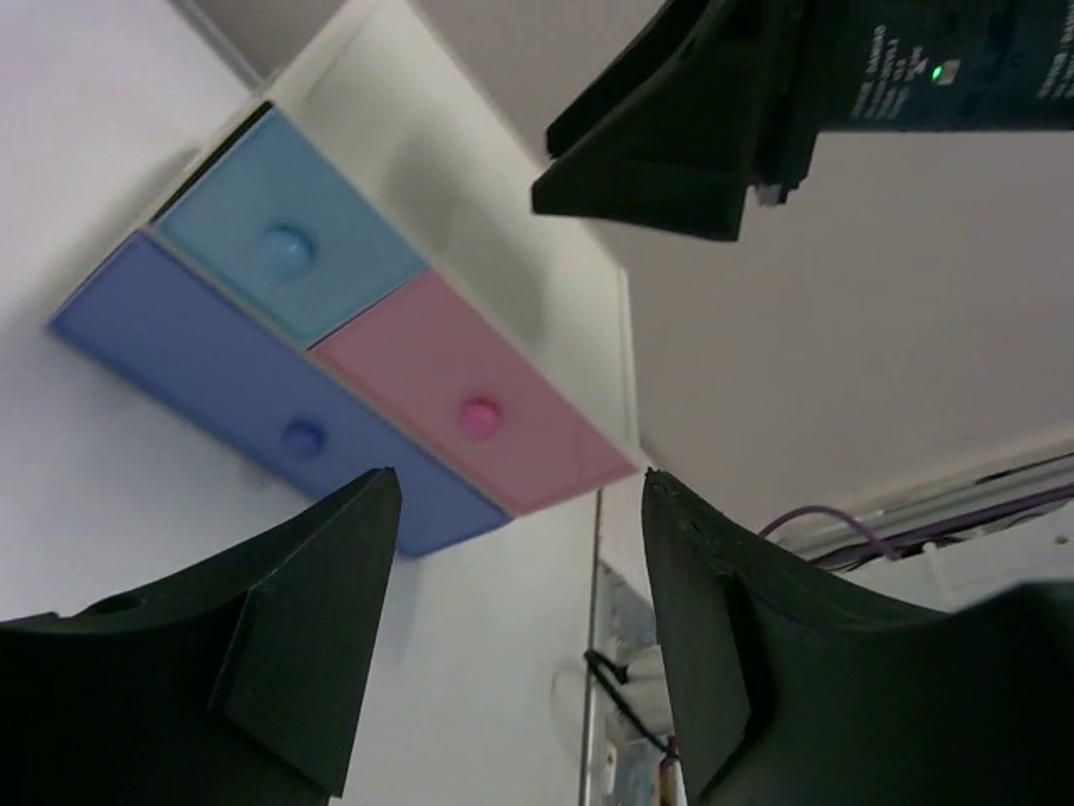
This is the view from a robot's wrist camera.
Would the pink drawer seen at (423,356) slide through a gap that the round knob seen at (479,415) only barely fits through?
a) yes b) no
b

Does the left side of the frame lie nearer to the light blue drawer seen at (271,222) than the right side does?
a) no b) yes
b

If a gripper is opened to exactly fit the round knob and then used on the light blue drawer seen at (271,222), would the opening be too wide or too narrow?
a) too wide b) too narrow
b

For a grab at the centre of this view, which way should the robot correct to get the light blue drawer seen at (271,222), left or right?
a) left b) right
a

